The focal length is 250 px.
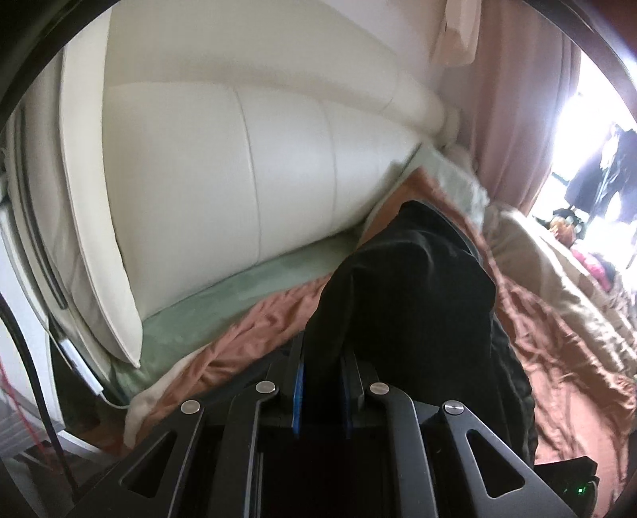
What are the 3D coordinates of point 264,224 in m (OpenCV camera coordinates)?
(-0.101, -0.093, 0.433)

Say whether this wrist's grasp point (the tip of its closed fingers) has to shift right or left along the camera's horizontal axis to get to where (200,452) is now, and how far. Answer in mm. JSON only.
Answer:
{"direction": "left", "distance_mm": 33}

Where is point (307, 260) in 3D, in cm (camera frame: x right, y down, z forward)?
(-3.0, -3.6, 59.4)

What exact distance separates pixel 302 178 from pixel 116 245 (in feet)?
1.16

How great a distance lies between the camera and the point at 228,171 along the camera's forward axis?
13.14 inches

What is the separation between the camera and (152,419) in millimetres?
215

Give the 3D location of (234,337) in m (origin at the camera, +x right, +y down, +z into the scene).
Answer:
(-0.138, 0.100, 0.369)

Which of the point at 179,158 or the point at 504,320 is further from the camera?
the point at 504,320

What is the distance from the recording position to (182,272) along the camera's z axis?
35.2 cm

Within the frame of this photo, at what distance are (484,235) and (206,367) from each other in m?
1.01

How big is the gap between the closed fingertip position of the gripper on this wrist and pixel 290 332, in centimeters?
29.0

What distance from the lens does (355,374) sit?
85 millimetres

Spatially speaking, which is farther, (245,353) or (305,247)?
(305,247)

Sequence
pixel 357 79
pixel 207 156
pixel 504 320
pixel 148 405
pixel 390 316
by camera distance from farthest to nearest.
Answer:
1. pixel 504 320
2. pixel 357 79
3. pixel 207 156
4. pixel 148 405
5. pixel 390 316

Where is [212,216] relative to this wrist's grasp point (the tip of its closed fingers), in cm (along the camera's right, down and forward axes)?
(-16.6, -12.5, 21.5)

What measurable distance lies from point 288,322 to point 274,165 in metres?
0.28

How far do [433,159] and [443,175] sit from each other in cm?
8.3

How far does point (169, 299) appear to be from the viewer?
1.181 ft

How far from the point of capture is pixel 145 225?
27.2 centimetres

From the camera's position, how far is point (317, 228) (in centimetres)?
56.3

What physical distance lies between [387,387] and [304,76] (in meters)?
0.53

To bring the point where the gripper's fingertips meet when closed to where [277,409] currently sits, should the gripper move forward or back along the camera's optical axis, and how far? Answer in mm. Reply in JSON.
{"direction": "back", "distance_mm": 62}

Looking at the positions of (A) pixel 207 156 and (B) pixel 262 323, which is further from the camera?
(B) pixel 262 323

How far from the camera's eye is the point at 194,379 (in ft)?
0.94

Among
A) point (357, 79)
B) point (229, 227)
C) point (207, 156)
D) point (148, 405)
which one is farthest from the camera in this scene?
point (357, 79)

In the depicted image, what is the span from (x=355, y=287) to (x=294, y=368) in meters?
0.05

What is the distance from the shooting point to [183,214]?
309 millimetres
